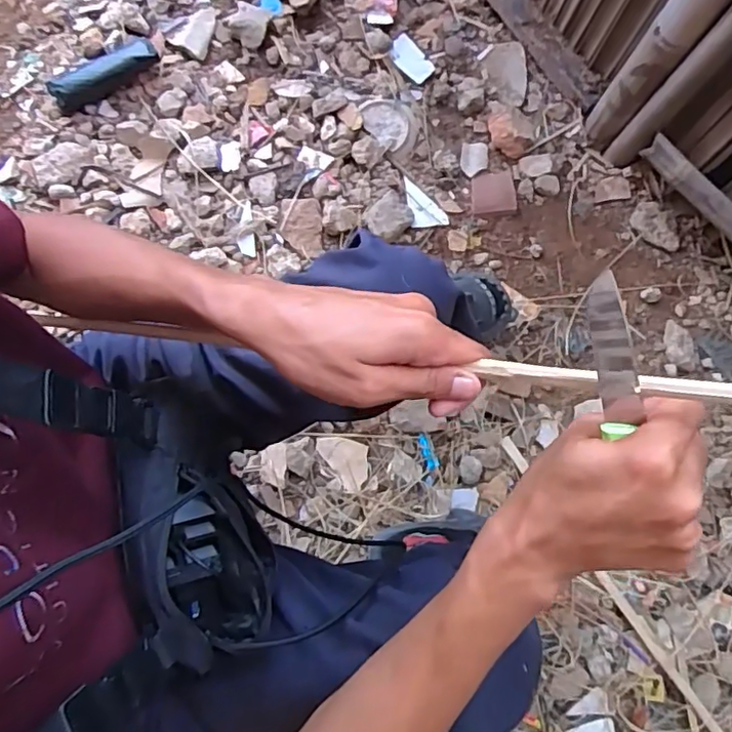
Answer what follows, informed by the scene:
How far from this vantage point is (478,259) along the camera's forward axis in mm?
1120

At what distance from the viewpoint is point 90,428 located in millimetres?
389

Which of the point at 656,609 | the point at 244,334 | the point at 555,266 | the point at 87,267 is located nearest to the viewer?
the point at 244,334

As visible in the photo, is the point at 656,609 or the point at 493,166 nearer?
the point at 656,609

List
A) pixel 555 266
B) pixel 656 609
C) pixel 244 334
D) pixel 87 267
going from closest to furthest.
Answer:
pixel 244 334 < pixel 87 267 < pixel 656 609 < pixel 555 266

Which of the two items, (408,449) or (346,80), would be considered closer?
(408,449)

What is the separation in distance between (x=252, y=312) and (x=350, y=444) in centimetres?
72.4

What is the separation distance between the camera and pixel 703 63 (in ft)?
2.989

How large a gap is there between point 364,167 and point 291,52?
29.9 centimetres

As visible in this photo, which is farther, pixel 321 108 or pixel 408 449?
pixel 321 108

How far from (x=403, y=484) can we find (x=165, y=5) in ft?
3.517

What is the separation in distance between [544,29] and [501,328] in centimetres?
64.4

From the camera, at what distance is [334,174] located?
113.0cm

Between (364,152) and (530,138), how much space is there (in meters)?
0.329

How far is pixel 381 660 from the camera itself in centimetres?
39.0

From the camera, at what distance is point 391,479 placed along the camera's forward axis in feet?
3.360

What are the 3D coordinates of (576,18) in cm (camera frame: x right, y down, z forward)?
(41.1, -67.7, 114.7)

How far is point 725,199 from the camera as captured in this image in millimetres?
1048

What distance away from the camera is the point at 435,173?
3.774 ft

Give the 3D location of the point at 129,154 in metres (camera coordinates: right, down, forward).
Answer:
(-0.451, -0.404, 1.122)

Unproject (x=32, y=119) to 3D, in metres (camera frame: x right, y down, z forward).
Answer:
(-0.646, -0.477, 1.138)

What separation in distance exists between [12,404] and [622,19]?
3.891 feet

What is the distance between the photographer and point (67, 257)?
1.379 ft
